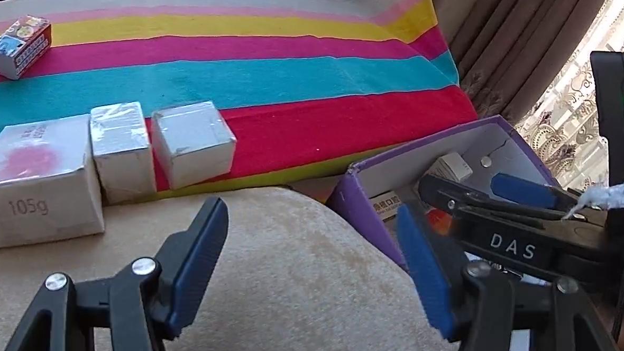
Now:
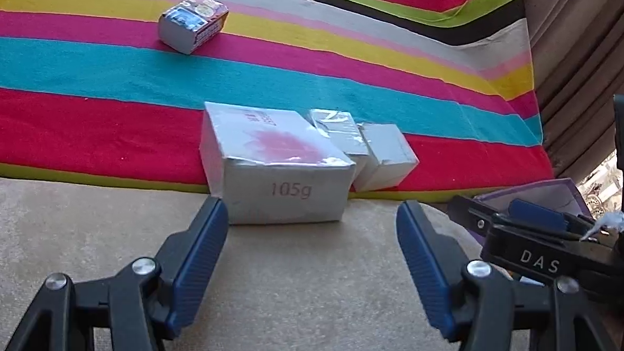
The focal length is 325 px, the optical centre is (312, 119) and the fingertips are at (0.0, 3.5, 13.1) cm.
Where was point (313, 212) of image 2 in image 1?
[63, 227]
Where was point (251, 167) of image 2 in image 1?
out of view
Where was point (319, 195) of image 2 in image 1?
[58, 208]
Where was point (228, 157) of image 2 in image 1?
out of view
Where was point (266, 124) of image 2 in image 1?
[31, 139]
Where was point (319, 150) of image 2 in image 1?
[59, 157]
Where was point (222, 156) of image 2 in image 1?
out of view
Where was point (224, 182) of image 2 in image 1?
out of view
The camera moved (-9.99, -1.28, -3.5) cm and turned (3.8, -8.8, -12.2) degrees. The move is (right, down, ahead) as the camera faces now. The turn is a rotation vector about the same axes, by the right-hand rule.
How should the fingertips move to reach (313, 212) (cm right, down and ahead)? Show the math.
Match in image 1: (63, 227)
Lens distortion: too large to triangulate
Depth by eye ≈ 15.2 cm
Right of the camera ≈ 0.1 cm
Down from the camera ≈ 4.5 cm
Offset = (right, down, depth) - fingertips = (0.1, 4.5, 15.2) - (0.0, 3.5, 13.1) = (0.1, 1.0, 2.1) cm
If I closed now, would that point be between the fingertips? no
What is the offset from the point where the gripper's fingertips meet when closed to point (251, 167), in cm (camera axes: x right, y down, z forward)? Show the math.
Match in image 1: out of view, so can't triangulate
Depth by eye ≈ 13.1 cm
Right of the camera = (x - centre x) · depth / focal length = (251 - 312) · 13.1 / 325 = -2.5 cm
Down from the camera = (y - centre y) · depth / focal length = (167 - 119) · 13.1 / 325 = 1.9 cm
Offset = (right, down, depth) - fingertips = (-2.5, 1.9, 13.1) - (0.0, 3.5, 13.1) = (-2.5, -1.6, 0.0) cm
If I closed now, would that point be between the fingertips? maybe
